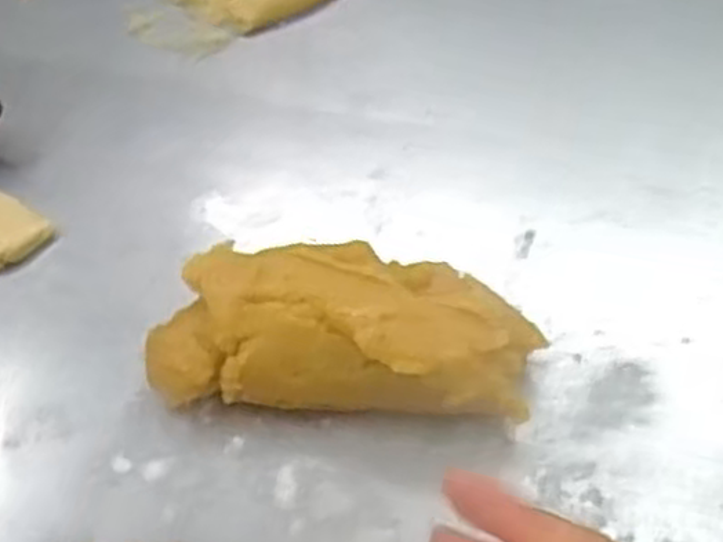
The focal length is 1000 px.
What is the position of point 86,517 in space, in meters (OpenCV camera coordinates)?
(-0.129, 0.116, 0.458)

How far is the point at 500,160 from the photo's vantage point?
1.868 feet

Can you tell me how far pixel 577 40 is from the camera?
2.009 ft

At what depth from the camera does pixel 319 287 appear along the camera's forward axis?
466mm

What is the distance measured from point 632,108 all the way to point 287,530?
316mm

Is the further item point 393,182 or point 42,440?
point 393,182

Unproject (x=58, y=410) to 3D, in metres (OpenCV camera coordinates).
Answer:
(-0.150, 0.069, 0.487)

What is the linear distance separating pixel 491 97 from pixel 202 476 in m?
0.278

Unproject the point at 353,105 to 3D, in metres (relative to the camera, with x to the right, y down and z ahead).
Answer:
(-0.005, -0.097, 0.597)

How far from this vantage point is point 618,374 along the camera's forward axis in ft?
1.635

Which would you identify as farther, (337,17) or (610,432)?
(337,17)

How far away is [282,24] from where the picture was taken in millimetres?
634

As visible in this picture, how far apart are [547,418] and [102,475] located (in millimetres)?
216

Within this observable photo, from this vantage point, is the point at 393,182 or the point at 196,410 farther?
the point at 393,182

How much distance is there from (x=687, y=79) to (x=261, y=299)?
0.989 feet

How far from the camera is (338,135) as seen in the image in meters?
0.584

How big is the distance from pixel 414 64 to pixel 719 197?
0.628 ft

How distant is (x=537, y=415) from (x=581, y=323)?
5.9cm

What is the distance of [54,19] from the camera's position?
0.639m

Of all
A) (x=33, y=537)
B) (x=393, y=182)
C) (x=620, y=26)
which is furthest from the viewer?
(x=620, y=26)

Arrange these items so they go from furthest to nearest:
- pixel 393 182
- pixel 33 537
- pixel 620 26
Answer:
pixel 620 26, pixel 393 182, pixel 33 537

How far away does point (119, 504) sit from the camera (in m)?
0.461

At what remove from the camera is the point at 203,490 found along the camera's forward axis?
0.463 m
